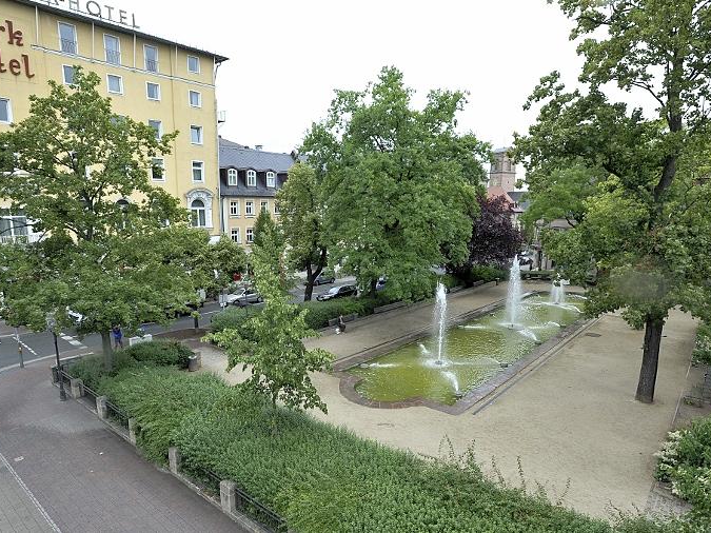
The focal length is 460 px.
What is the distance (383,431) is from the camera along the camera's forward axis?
45.5 feet

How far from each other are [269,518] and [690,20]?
1586cm

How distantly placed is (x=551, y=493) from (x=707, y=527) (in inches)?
219

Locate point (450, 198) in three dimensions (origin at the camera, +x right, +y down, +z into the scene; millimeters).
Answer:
(5071, -3636, 24858)

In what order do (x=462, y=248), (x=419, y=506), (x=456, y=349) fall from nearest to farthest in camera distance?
1. (x=419, y=506)
2. (x=456, y=349)
3. (x=462, y=248)

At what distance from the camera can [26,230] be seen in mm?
28615

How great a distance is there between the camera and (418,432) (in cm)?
1378

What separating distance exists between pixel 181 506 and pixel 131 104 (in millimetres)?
30584

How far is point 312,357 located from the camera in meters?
11.0

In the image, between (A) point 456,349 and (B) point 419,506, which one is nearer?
(B) point 419,506

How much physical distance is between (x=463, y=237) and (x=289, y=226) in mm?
11209

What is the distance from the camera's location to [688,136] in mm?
13140

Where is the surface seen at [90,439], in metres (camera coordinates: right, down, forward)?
(-7.90, 5.16, 13.86)

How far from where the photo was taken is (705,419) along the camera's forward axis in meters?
11.8

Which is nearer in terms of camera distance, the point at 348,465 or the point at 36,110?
the point at 348,465

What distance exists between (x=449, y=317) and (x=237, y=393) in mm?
19199

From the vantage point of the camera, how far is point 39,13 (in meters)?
28.5

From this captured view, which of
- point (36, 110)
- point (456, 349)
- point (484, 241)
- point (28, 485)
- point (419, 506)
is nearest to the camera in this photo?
point (419, 506)

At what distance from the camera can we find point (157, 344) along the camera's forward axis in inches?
768

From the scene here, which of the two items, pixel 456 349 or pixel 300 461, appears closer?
pixel 300 461

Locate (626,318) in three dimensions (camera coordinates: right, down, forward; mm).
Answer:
(7656, 1474, 13123)

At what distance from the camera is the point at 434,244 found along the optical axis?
24.8 meters

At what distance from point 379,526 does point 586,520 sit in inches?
136
